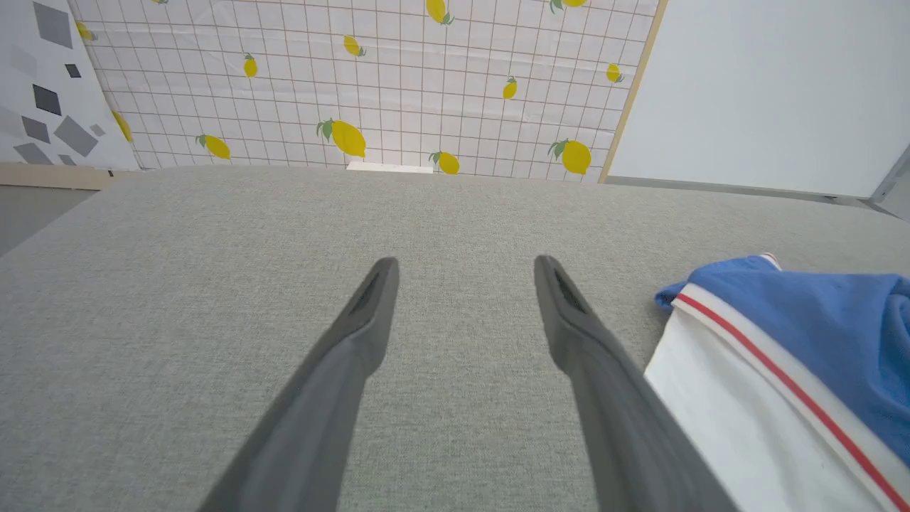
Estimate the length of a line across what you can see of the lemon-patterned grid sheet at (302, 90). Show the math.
Actual size ~ 125.6 cm
Endpoints: (102, 90), (631, 90)
Size in the image = 631 - 102 = 529 px
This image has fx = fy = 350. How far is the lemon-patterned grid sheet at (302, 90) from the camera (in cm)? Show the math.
Depth = focal length * actual size / size in the image = 350 * 125.6 / 529 = 83.1 cm
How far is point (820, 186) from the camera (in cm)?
117.6
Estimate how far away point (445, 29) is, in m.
0.74
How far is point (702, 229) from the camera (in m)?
0.34
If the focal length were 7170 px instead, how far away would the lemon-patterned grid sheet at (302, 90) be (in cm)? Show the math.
Depth = focal length * actual size / size in the image = 7170 * 125.6 / 529 = 1702.4 cm
